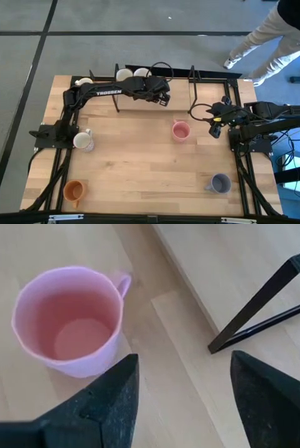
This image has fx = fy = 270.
if the hand moves 50 centimetres straight ahead, does it still fall short of the pink mug located at [69, 323]
=> no
How far is the pink mug located at [69, 323] laterally from where the fingertips are, in cm?
=> left 11.5
